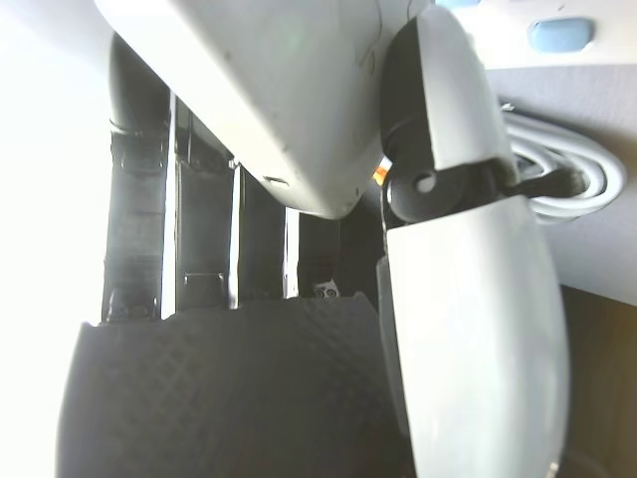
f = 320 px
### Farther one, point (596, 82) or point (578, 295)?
point (578, 295)

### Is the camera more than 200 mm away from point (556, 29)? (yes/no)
No.

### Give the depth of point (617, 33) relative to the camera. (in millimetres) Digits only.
99

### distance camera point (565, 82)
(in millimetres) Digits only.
166

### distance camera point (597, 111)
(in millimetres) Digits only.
174

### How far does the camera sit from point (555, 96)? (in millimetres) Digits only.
177

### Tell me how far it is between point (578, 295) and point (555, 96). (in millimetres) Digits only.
449

